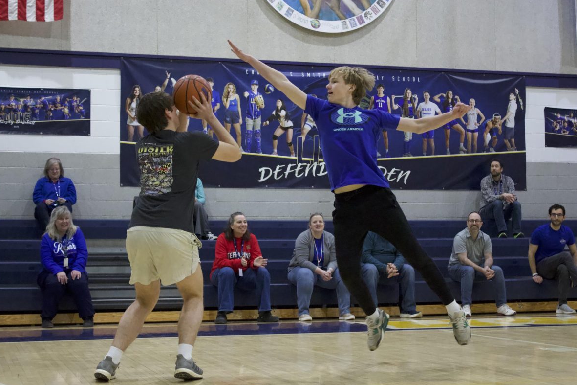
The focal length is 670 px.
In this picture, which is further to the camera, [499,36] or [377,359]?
[499,36]

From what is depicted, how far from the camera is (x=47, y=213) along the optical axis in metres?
9.03

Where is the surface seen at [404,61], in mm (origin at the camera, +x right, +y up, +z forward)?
(1905, 2154, 11055)

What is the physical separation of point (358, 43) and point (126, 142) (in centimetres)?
402

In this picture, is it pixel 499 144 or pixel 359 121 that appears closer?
pixel 359 121

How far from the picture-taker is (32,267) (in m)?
8.23

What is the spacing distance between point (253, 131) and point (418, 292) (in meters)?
3.57

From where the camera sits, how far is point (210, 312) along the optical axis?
26.9ft

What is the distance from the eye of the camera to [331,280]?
840cm

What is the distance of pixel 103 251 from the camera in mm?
9120

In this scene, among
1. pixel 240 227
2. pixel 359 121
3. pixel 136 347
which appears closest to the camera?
pixel 359 121

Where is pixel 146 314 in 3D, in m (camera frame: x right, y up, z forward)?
(-0.83, -0.71, 3.92)

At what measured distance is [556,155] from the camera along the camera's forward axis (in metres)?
11.5

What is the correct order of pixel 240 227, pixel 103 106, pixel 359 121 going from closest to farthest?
1. pixel 359 121
2. pixel 240 227
3. pixel 103 106

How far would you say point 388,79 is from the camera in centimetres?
1089

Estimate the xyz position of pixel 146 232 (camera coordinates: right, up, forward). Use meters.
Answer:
(-0.78, -0.22, 3.69)

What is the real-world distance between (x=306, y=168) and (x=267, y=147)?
708 mm

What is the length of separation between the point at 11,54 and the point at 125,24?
1.68 metres

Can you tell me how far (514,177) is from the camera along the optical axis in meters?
11.3

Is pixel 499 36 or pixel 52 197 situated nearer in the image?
pixel 52 197

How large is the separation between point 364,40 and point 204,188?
11.6 feet

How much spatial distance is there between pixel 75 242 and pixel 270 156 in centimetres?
355

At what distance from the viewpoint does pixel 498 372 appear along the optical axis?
3.73 metres
